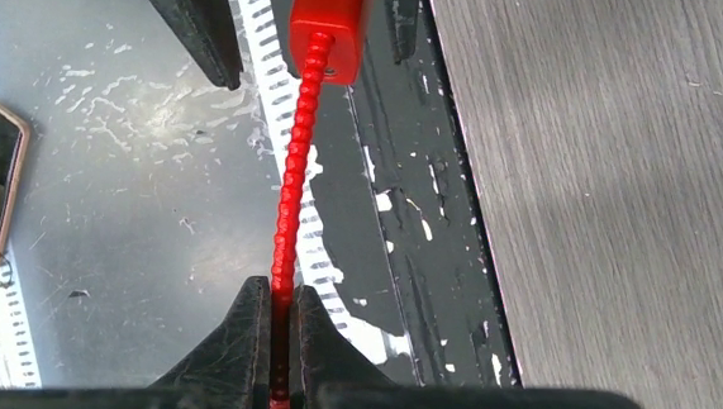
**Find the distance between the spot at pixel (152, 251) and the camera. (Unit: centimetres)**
44.6 cm, roughly.

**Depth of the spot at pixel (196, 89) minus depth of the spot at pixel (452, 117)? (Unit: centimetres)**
7.0 cm behind.

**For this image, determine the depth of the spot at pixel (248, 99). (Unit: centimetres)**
40.0 cm, roughly.

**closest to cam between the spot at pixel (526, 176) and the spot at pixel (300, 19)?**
Going with the spot at pixel (300, 19).

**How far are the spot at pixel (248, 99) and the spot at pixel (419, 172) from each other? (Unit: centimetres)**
Roughly 14.0 cm in a straight line.

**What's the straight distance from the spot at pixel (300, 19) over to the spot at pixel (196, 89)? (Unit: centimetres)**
Around 31.2 cm, point to point.

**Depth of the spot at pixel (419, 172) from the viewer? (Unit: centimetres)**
Looks like 35.6 cm.

